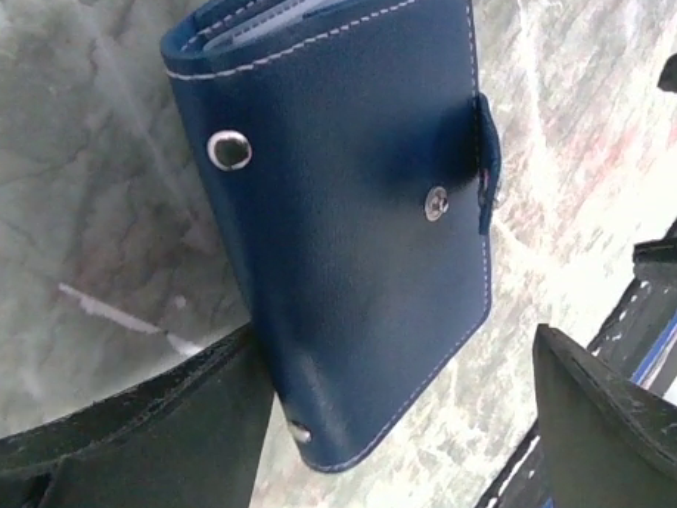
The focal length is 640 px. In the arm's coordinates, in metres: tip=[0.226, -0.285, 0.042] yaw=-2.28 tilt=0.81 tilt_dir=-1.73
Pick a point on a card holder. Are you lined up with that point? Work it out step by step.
Card holder: at (354, 200)
Spot straight below the gripper: (391, 328)
Gap right in the picture: about -0.009 m
Gap up in the picture: about 0.035 m
Picture right, in the arm's axes = (cos(yaw), sin(yaw)) = (cos(-2.28), sin(-2.28)) = (-0.651, -0.759)
Picture up, in the arm's axes = (-sin(yaw), cos(yaw)) = (0.759, -0.651)
Move = gap right * picture right + gap up * picture up = -0.009 * (-0.651, -0.759) + 0.035 * (0.759, -0.651) = (0.032, -0.016) m
New position = tip + move = (0.226, -0.285) + (0.032, -0.016) = (0.258, -0.301) m
Length of the move = sqrt(0.032^2 + (-0.016)^2) = 0.036 m
Lined up (within 0.02 m)? 0.036 >= 0.02, so no
